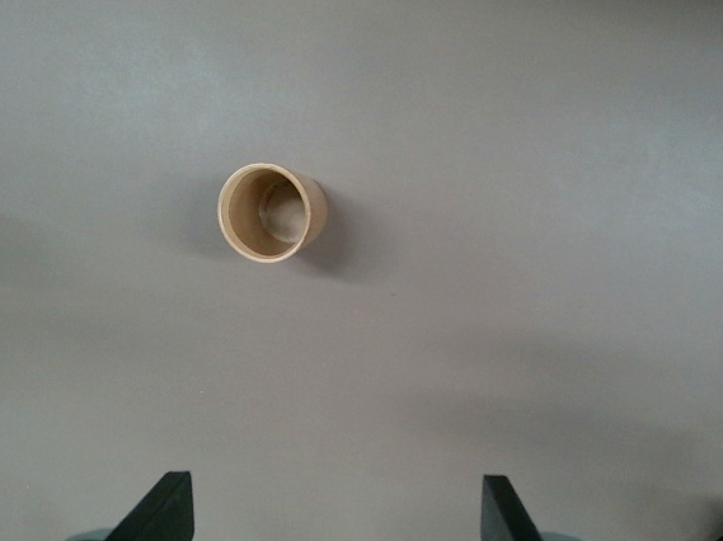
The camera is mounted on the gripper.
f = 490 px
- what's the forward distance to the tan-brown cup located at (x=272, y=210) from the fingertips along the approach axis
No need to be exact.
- 39 cm
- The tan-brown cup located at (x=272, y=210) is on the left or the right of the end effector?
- Left
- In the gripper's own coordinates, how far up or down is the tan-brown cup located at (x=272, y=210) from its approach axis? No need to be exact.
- 12 cm up
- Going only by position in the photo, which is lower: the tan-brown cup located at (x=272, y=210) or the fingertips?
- The fingertips
